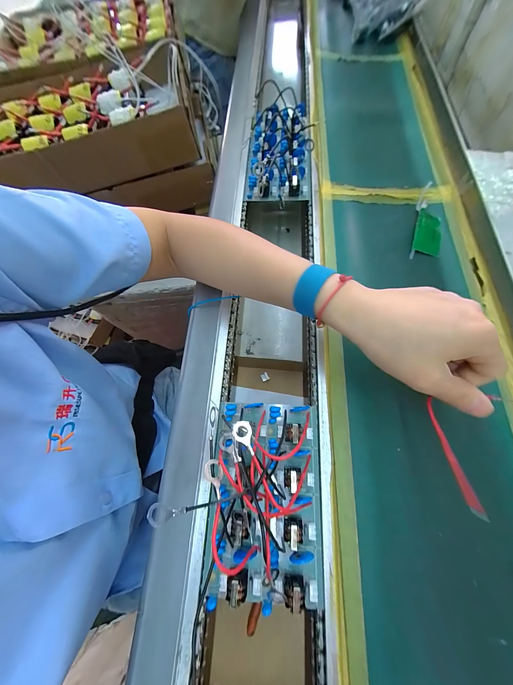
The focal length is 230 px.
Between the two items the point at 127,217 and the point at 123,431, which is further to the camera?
the point at 123,431

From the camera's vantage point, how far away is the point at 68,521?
17.3 cm

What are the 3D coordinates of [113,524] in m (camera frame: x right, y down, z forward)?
(-0.131, 0.167, 0.216)

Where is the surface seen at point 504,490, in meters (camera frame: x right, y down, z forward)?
(0.220, 0.131, 0.208)

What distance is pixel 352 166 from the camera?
48.0 cm

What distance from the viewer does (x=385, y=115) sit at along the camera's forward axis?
0.420m

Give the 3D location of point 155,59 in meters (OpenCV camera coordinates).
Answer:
(-0.193, -0.540, 0.449)

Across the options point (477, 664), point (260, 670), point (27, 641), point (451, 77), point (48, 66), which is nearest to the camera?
point (27, 641)

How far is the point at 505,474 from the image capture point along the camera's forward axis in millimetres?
212

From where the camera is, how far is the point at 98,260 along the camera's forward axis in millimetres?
188

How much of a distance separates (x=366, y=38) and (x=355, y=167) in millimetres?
315

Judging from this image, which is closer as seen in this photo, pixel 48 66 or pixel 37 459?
pixel 37 459

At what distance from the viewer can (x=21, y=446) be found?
168 millimetres

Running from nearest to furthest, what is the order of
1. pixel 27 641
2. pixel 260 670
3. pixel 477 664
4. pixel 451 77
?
pixel 27 641 < pixel 477 664 < pixel 260 670 < pixel 451 77

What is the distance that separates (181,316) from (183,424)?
0.525m

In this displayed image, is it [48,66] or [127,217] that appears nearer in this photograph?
[127,217]

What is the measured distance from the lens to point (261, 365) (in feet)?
1.168

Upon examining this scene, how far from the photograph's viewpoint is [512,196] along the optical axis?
35.1 cm

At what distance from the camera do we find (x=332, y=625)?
0.598 feet

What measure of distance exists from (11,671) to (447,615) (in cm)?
29.2

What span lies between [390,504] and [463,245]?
0.314 metres

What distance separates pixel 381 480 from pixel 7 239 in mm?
355

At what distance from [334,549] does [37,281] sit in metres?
0.312
